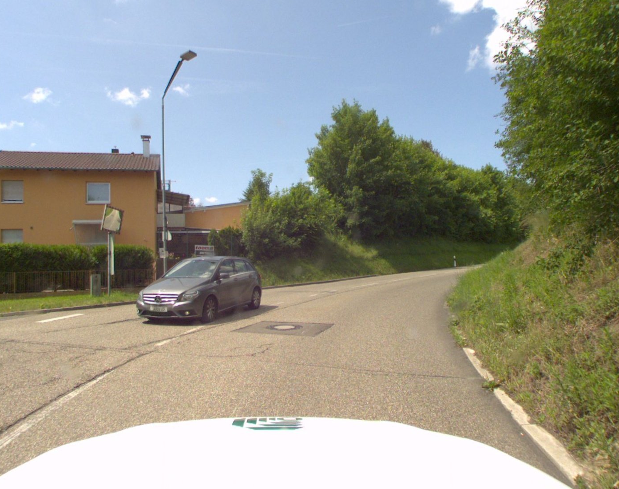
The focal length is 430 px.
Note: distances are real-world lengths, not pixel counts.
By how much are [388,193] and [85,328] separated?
38977 mm

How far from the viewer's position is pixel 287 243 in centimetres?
2614

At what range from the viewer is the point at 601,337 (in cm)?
392

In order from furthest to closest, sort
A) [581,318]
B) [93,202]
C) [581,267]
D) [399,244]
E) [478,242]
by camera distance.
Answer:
[478,242] > [399,244] > [93,202] > [581,267] > [581,318]

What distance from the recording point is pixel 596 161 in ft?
17.5

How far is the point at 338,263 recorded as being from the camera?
3034cm

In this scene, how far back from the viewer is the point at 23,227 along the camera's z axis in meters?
22.2

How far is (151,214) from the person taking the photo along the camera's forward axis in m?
24.5

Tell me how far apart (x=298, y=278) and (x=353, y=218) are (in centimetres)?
1335

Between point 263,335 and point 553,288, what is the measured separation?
4601 mm

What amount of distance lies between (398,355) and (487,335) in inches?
48.0

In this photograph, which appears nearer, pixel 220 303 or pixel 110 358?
pixel 110 358

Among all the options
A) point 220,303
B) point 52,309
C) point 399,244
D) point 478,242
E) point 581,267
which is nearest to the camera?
point 581,267

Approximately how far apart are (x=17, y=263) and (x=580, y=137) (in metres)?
16.7

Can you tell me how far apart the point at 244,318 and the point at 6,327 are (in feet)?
17.7

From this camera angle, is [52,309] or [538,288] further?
[52,309]

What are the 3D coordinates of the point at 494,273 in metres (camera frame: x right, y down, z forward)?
(4.27, 0.69, 10.70)

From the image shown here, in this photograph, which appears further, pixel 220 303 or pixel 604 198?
pixel 220 303

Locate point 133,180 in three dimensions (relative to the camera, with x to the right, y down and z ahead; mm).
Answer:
(-10439, -3735, 24342)

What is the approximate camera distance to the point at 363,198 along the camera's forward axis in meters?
37.3

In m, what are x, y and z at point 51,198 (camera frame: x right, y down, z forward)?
(-14.62, -2.55, 22.79)

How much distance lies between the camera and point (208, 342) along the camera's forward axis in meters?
7.11

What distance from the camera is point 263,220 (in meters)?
24.7
